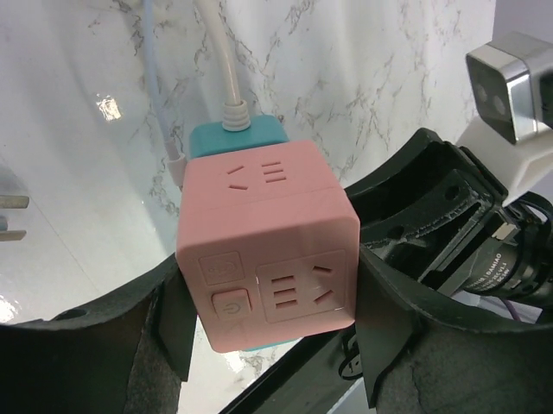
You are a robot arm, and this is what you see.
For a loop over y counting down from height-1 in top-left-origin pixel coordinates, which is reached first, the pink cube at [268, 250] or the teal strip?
the pink cube
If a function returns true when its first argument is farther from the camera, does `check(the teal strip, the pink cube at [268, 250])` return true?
yes
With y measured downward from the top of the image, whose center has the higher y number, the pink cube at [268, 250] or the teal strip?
the pink cube
